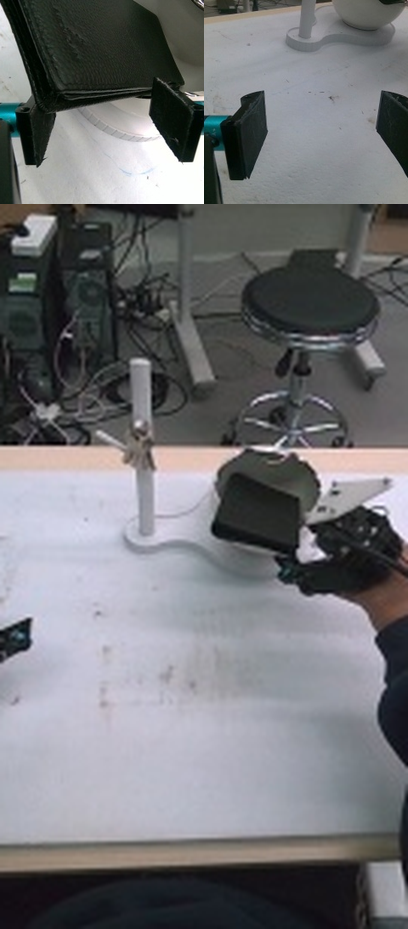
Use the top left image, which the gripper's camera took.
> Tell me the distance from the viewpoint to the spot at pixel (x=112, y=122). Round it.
Around 19 cm
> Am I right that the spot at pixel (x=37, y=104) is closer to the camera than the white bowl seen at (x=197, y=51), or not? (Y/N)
Y
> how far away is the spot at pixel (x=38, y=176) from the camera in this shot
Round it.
Around 16 cm
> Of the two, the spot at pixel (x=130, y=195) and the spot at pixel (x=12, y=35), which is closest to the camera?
The spot at pixel (x=130, y=195)
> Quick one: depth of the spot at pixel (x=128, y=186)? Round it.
Around 18 cm
